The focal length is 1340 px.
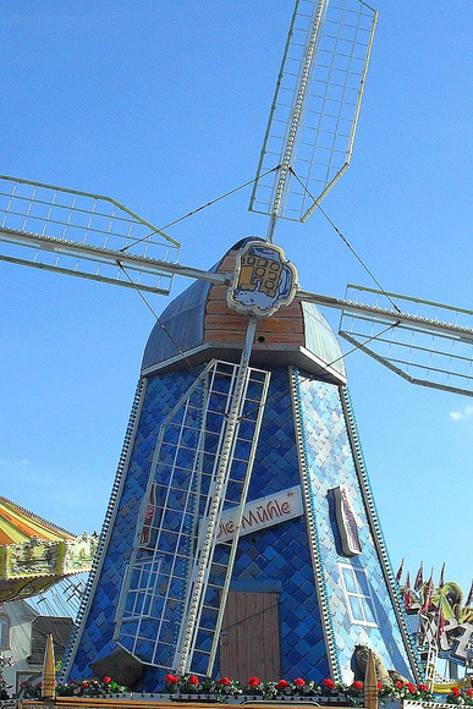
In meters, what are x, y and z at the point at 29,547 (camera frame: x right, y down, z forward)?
(-6.46, 6.02, 41.78)

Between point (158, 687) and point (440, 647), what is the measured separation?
9.12 m

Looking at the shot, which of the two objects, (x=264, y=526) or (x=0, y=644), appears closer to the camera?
(x=264, y=526)

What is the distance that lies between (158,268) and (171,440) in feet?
11.1

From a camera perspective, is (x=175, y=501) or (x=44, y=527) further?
(x=44, y=527)

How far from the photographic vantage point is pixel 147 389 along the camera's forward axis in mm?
24671

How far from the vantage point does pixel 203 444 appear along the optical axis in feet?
74.8

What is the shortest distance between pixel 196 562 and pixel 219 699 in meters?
2.83

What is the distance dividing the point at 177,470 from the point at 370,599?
401cm

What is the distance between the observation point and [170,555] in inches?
873

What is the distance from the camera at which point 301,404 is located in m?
23.7

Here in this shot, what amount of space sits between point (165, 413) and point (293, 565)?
3679mm

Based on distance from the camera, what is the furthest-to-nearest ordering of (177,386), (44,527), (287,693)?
(44,527) → (177,386) → (287,693)

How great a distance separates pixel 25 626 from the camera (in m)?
51.0

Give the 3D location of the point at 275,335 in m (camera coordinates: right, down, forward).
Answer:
(0.69, -0.33, 23.76)

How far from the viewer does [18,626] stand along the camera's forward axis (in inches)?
1995

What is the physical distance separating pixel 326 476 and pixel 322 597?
2487mm

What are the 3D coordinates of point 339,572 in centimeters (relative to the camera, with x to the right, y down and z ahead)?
(173, 368, 2244)

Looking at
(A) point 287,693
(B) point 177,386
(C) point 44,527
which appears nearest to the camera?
(A) point 287,693

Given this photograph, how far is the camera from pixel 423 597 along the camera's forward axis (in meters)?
35.7

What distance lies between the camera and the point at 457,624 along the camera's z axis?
31.2 meters

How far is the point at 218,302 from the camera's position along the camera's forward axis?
78.1 ft
